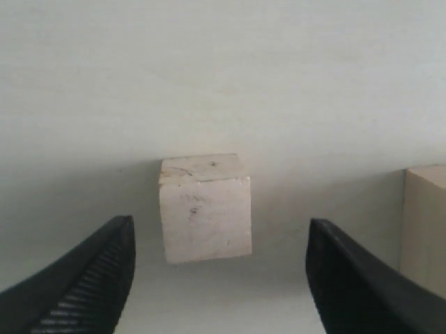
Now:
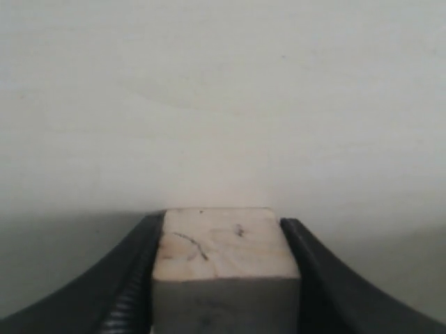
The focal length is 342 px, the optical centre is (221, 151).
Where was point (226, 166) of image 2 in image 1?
[209, 128]
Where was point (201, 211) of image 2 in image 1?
[187, 158]
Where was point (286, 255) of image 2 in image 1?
[245, 169]
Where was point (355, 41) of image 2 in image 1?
[293, 46]
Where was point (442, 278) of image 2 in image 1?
[358, 216]
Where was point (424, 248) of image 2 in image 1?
[344, 192]
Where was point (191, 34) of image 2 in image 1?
[188, 36]
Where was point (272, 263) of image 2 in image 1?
[236, 171]
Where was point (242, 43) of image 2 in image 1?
[221, 44]
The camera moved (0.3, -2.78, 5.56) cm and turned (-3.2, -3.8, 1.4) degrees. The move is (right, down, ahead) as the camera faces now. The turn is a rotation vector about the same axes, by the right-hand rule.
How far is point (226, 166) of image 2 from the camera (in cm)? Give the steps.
Same point in image 1: (209, 128)
Lens distortion: small
Without the rotation = (209, 128) rotated by (3.2, 3.8, -1.4) degrees = (231, 109)
Shift in y = 109 - 166 = -57 px
Pixels from centre = 109 - 151 = -42 px
Depth = (focal length * move down - pixels from centre * move ahead) / shift = (342 * (-2.78) - (-42) * 5.56) / (-57) = (-950.76 - (-233.52)) / (-57) = -717.24 / (-57) = 12.6 cm
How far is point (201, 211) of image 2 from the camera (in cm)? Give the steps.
Same point in image 1: (187, 158)
Lens distortion: small
Without the rotation = (187, 158) rotated by (3.2, 3.8, -1.4) degrees = (210, 139)
Shift in y = 139 - 211 = -72 px
Pixels from centre = 139 - 151 = -12 px
Depth = (focal length * move down - pixels from centre * move ahead) / shift = (342 * (-2.78) - (-12) * 5.56) / (-72) = (-950.76 - (-66.72)) / (-72) = -884.04 / (-72) = 12.3 cm
